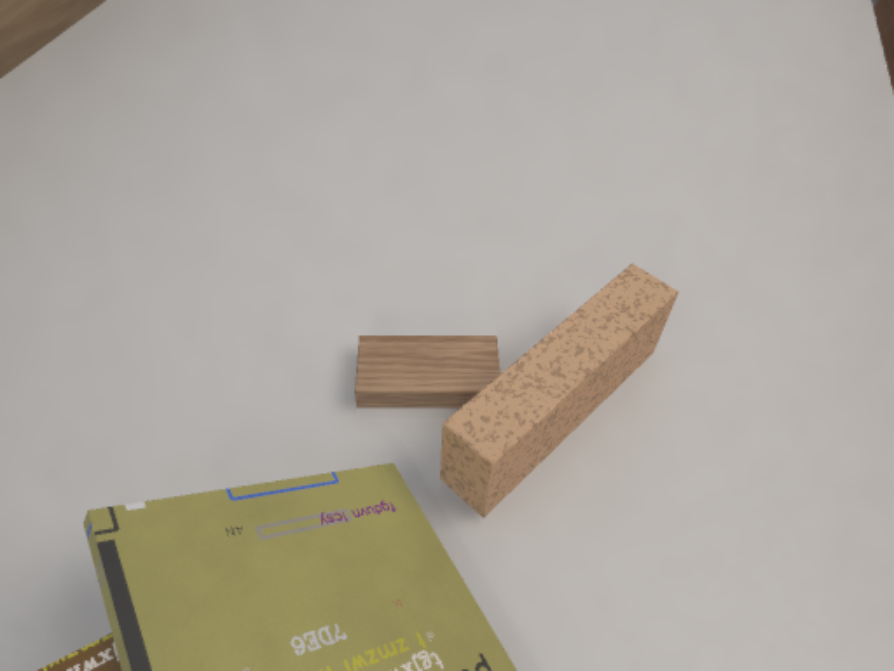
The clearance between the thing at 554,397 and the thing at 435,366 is 0.7 cm.
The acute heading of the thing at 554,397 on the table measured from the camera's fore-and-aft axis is 43 degrees.
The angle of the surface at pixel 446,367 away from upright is 90 degrees.
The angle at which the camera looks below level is 50 degrees.
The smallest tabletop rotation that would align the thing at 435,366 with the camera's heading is 87 degrees.
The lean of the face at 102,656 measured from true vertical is 90 degrees.
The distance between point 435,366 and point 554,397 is 7.8 cm.
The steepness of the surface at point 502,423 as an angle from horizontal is 0 degrees.
